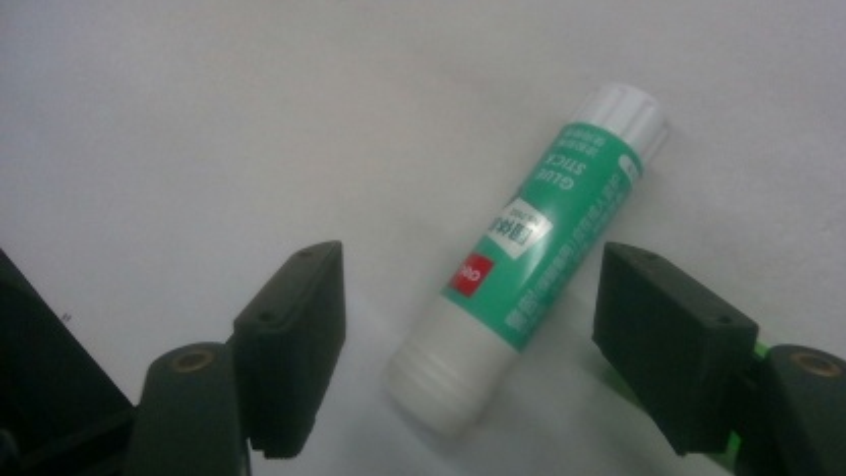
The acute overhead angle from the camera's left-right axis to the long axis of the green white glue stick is 53 deg.
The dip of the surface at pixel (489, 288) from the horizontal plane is 5 deg.
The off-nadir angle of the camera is 17 deg.
